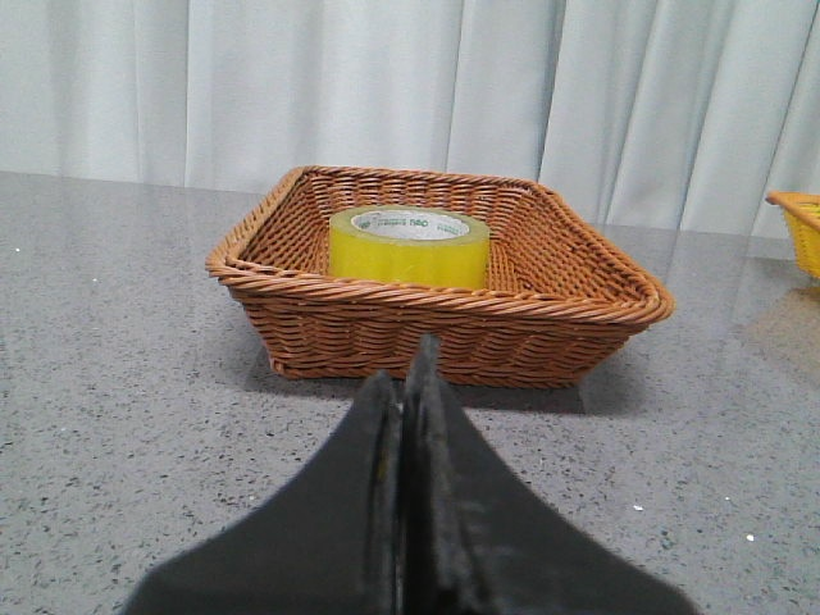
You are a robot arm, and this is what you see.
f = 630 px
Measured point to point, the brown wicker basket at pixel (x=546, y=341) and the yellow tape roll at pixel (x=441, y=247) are 9.7 cm apart.
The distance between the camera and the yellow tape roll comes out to 38.4 cm.
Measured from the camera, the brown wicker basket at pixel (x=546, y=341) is 31.8 cm away.
